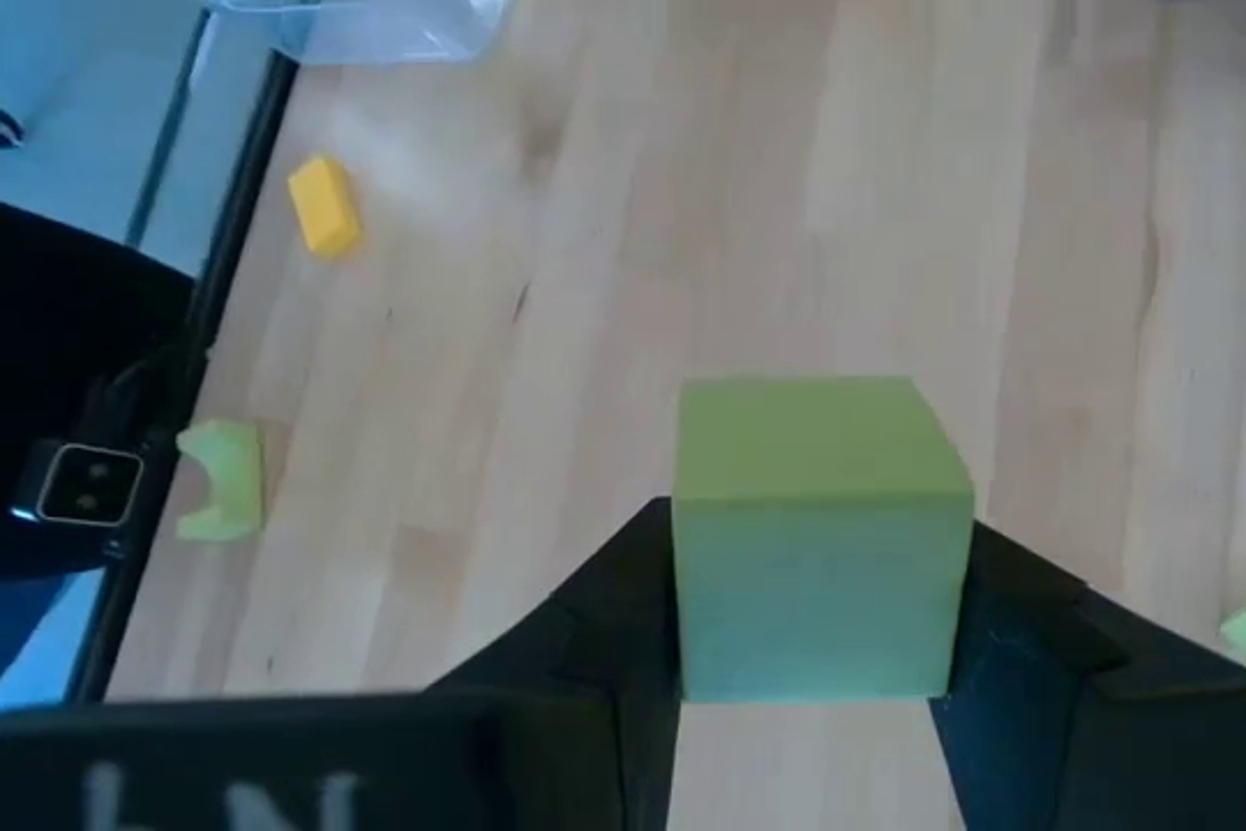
(1) the green block at (822, 506), width
I need it in cm. Tell me briefly.
Solution: Looks like 3.3 cm.
(2) How far from the camera would you say the green block at (822, 506) is (cm)? Answer in a sentence.
Solution: The camera is 8.2 cm from the green block at (822, 506).
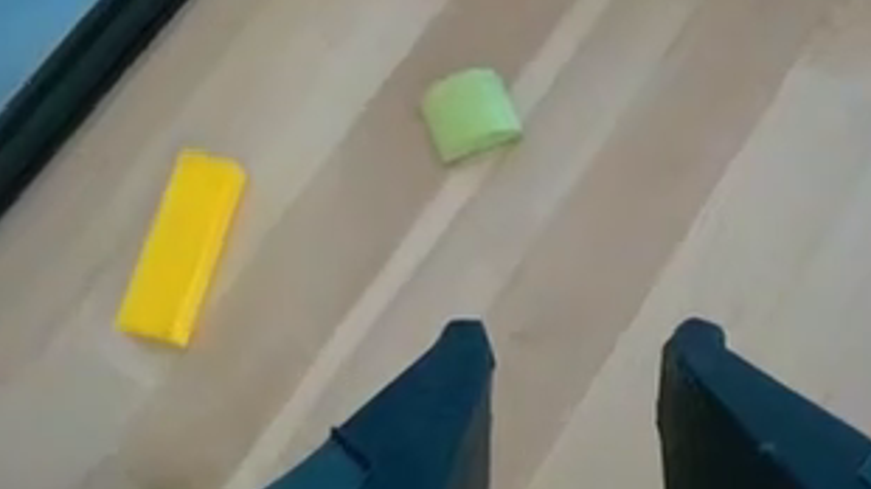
(3) the yellow block at (184, 248), width
I need it in cm. Tell me briefly.
Solution: Looks like 2.9 cm.
(4) How far from the camera would you say the yellow block at (184, 248) is (cm)? Answer in a sentence.
Solution: The camera is 36.1 cm from the yellow block at (184, 248).
